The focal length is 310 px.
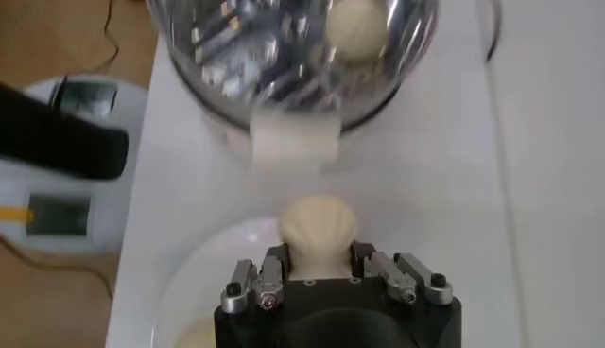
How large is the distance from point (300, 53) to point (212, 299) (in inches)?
13.36

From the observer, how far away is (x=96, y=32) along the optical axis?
1.321m

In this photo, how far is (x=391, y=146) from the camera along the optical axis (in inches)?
20.83

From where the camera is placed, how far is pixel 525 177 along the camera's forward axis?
537mm

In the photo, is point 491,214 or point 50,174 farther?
point 50,174

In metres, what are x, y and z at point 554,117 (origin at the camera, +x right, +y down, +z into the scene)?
(0.468, -0.117, 0.578)

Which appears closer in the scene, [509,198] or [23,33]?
[509,198]

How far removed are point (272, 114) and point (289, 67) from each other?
0.104 metres

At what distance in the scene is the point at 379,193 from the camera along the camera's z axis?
1.656 feet

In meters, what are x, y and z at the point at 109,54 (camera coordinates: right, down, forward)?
(-0.829, -0.530, 1.302)

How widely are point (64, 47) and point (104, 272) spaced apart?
947 mm

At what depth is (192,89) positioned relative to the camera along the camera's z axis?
33.5 cm

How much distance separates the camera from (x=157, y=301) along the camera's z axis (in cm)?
41.5

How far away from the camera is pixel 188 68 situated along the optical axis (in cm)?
31.5

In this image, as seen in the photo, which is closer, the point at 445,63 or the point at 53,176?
the point at 445,63

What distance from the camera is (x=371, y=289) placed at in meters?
0.155

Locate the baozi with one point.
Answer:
(318, 227)

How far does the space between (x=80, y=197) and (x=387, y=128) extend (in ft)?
2.930
